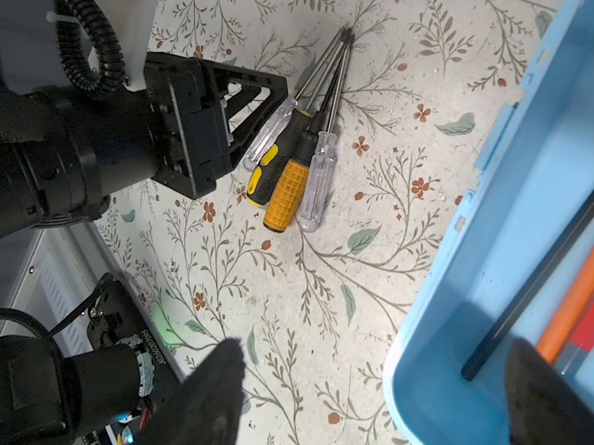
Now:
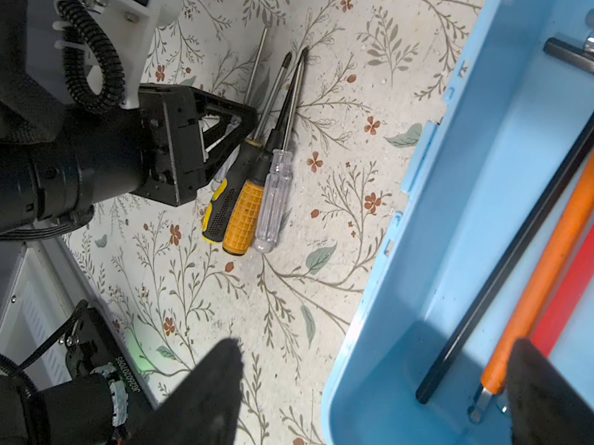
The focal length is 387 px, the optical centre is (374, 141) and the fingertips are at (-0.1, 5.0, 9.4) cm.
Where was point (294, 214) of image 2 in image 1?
[337, 196]
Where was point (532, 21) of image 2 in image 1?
out of view
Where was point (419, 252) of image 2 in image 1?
[473, 240]
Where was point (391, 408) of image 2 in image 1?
[441, 383]
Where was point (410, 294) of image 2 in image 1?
[459, 277]
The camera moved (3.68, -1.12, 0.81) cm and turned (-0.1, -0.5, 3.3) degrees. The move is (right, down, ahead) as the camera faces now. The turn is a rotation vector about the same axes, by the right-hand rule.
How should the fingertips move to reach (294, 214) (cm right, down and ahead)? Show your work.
Match in image 1: (337, 196)
Lens distortion: small
With the camera's turn undone = (337, 196) rotated by (0.1, 0.5, -3.3) degrees = (344, 197)
Shift in x = 344 − 294 = 50 px
Pixels from centre = 344 − 374 = -30 px
Depth = (focal length × move right − pixels from centre × move ahead) ÷ shift = (387 × 3.68 − (-30) × 0.81) ÷ 50 = (1424.16 − (-24.3)) ÷ 50 = 1448.46 ÷ 50 = 29.0 cm
Right of the camera ≈ -6.0 cm
Down from the camera ≈ 5.2 cm
Offset = (right, down, depth) − fingertips = (-6.0, 5.2, 29.0) − (-0.1, 5.0, 9.4) = (-5.9, 0.2, 19.6) cm
Would closing now pinch that exact spot? no
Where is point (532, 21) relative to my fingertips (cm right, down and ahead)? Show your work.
Match in image 1: out of view, so can't triangulate
Estimated depth ≈ 19.4 cm
Right of the camera ≈ 7.9 cm
Down from the camera ≈ -5.7 cm
Offset = (right, down, depth) − fingertips = (7.9, -5.7, 19.4) − (-0.1, 5.0, 9.4) = (8.0, -10.7, 10.0) cm
Would closing now pinch that exact spot? no
